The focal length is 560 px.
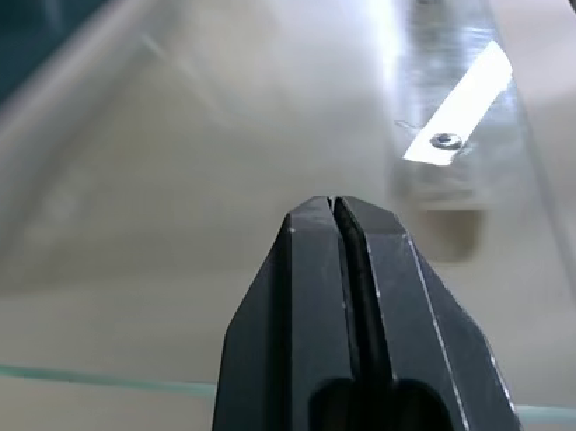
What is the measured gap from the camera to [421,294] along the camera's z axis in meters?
0.067

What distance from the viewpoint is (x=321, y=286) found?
0.068 m

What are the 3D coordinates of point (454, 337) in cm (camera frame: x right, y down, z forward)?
(1.9, 1.4, 6.4)

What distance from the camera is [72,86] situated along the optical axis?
0.240 meters

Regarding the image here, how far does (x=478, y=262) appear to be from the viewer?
0.199 meters

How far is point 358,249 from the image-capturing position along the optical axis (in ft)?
0.242

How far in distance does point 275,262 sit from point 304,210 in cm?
1.4

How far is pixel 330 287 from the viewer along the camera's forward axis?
0.221 ft

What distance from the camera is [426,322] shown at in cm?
6.4

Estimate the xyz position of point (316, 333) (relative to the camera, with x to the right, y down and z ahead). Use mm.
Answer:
(3, 13, 62)

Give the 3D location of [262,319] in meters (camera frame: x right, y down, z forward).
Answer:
(-0.003, 0.012, 0.067)

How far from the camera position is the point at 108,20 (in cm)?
27.5

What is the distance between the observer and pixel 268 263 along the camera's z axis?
7.6cm
